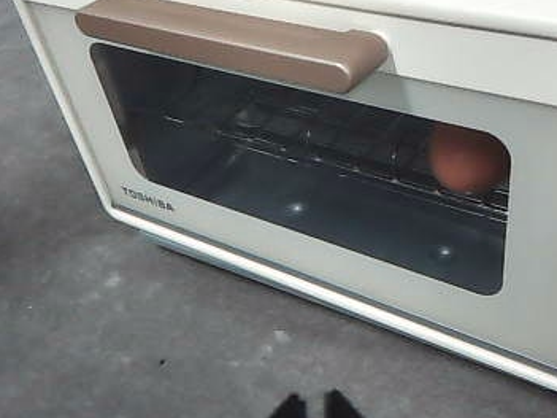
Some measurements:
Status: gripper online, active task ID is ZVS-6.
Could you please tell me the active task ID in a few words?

The task ID is ZVS-6.

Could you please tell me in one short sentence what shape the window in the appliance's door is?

It is a rectangle with rounded corners.

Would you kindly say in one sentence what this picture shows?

A white Toshiba toaster oven with a brown handle stands on a grey surface, with a reddish-brown object on the rack inside.

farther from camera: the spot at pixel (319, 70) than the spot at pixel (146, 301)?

Nope.

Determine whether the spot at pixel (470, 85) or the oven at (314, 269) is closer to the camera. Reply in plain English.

Of the spot at pixel (470, 85) and the oven at (314, 269), the shallower in depth is the spot at pixel (470, 85).

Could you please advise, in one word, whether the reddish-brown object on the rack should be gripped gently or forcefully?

Gently

